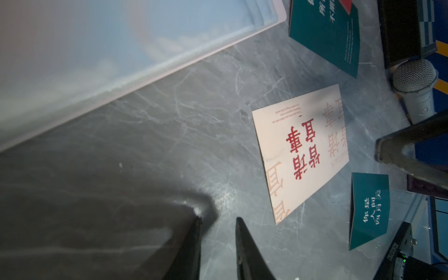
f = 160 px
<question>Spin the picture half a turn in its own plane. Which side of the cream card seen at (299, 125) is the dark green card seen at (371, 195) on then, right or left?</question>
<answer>left</answer>
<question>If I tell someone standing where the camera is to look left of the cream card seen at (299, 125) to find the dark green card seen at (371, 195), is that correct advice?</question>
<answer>no</answer>
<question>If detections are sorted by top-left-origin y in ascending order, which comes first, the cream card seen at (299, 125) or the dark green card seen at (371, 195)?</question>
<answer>the cream card</answer>
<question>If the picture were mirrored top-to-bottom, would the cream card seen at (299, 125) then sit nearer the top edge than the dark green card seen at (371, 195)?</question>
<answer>no</answer>
